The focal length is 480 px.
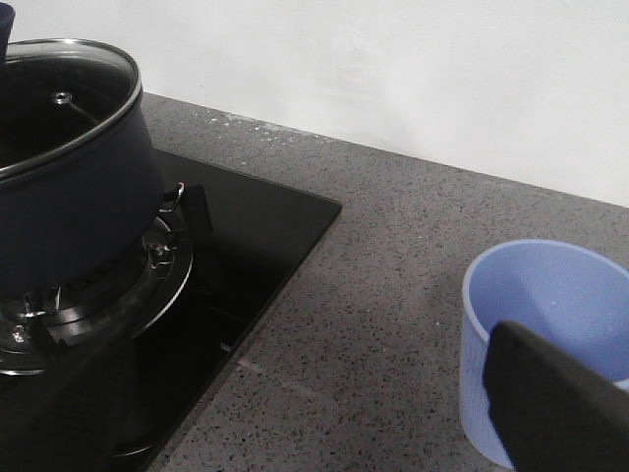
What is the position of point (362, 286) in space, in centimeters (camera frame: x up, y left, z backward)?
(-4.7, -3.9, -36.7)

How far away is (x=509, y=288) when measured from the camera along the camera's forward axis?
0.250 metres

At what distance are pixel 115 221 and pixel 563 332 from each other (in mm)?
257

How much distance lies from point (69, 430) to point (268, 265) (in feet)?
0.963

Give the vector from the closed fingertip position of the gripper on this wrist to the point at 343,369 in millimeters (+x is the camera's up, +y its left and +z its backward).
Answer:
(-62, -18, -198)

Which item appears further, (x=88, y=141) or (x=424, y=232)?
(x=424, y=232)

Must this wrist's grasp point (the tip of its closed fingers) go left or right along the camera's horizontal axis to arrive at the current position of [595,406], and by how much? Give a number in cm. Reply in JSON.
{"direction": "right", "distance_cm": 4.2}

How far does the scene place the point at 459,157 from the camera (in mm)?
467

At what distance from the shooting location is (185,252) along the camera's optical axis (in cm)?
37.9

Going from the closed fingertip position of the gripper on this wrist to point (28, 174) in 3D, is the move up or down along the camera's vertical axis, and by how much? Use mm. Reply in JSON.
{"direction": "up", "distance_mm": 56}

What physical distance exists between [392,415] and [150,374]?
0.153m

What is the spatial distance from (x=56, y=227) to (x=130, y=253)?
0.090 metres

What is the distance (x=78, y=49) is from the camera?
33.1 cm

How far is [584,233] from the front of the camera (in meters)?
0.400

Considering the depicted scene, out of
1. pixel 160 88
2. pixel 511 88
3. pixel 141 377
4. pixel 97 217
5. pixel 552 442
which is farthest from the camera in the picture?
pixel 160 88

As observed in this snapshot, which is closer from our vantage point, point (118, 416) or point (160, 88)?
point (118, 416)

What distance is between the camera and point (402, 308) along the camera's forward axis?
1.150 feet

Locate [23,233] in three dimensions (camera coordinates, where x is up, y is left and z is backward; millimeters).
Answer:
(-5, 148, -250)

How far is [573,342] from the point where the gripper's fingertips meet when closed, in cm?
19.2

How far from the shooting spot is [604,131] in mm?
390

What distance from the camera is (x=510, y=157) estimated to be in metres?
0.442

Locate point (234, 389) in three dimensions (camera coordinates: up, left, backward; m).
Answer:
(-0.104, 0.049, -0.306)

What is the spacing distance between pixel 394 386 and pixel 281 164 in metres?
0.259

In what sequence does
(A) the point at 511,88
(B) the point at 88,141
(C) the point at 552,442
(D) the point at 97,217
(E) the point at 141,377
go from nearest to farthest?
(C) the point at 552,442 < (B) the point at 88,141 < (D) the point at 97,217 < (E) the point at 141,377 < (A) the point at 511,88

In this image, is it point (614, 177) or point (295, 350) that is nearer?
point (295, 350)

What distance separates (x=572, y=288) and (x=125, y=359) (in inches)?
8.66

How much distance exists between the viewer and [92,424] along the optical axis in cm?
9.2
